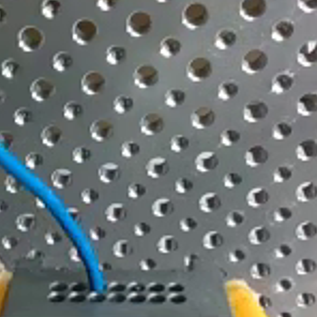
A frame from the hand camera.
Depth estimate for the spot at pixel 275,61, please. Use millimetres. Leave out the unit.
246

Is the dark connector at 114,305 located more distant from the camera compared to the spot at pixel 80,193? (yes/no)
No.

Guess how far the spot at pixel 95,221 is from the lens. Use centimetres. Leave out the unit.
27.9

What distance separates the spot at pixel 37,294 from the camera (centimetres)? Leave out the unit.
11.7

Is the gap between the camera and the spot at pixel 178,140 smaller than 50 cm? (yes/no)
Yes.

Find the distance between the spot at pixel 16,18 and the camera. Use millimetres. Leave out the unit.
234

